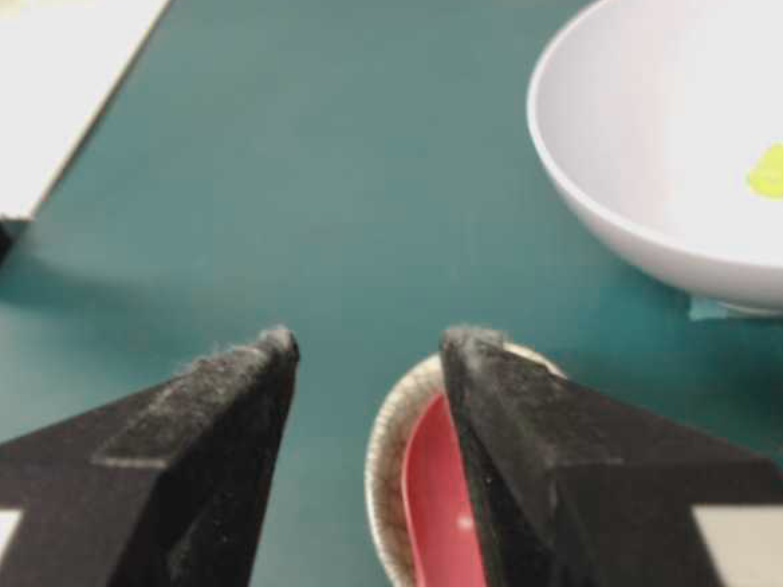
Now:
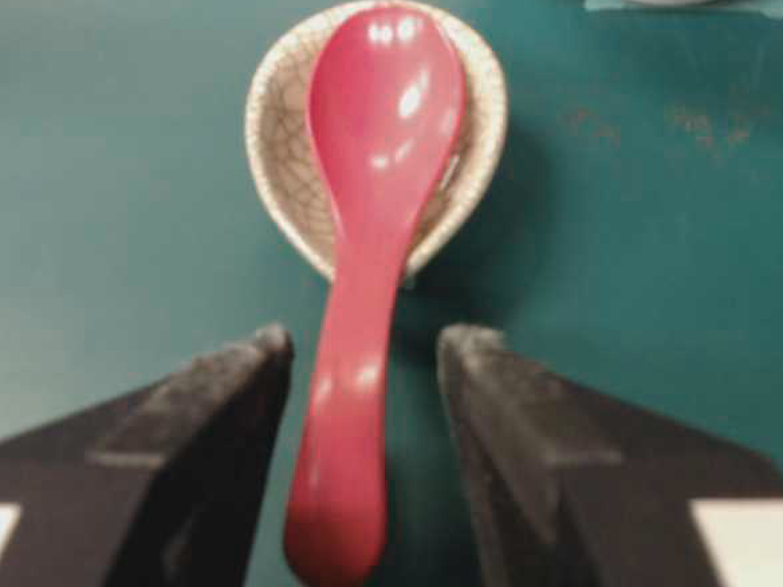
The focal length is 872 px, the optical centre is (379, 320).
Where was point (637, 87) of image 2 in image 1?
[732, 403]
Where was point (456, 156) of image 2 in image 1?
hidden
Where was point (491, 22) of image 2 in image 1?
[599, 330]
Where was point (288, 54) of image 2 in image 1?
[406, 394]
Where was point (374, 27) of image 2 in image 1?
hidden
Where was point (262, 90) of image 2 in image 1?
[382, 430]
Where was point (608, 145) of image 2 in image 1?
hidden
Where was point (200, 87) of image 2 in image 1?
[345, 394]
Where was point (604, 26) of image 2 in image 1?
[705, 334]
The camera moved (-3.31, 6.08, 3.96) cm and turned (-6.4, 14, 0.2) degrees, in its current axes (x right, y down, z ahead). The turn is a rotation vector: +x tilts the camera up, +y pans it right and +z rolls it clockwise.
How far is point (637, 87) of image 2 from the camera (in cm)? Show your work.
Match in image 1: (732, 403)
Lens distortion: small
Without the rotation = (732, 403) rotated by (6.4, -14, -0.2) degrees = (501, 302)
Shift in y = 302 - 87 = 215 px
Pixels from centre = 302 - 320 = -18 px
Depth = (focal length × move down - pixels from centre × move ahead) / shift = (872 × 6.08 - (-18) × 3.96) / 215 = (5301.76 - (-71.28)) / 215 = 5373.04 / 215 = 25.0 cm
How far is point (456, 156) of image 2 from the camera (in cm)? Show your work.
Match in image 1: hidden, so can't triangulate
Depth ≈ 21.2 cm
